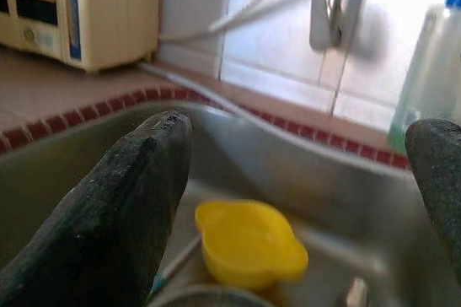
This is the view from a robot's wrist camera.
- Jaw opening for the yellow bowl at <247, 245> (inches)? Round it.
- 4 in
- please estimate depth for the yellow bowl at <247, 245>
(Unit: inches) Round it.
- 16 in
